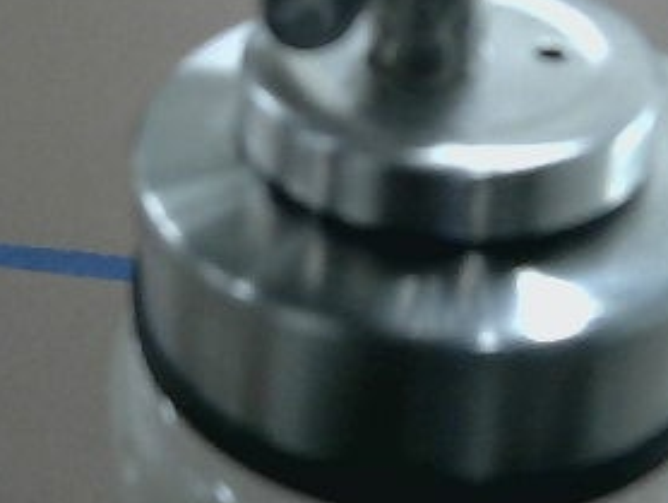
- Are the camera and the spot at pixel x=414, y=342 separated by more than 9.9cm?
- no
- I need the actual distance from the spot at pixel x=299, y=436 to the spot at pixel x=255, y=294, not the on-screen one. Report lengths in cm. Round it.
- It's about 1cm.
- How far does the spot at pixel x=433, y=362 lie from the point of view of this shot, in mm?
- I'd say 76mm.
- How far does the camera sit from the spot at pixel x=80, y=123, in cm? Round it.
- It's about 38cm away.
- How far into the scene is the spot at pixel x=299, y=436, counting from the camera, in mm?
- Around 82mm.
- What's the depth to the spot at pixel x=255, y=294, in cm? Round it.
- It's 8cm away.
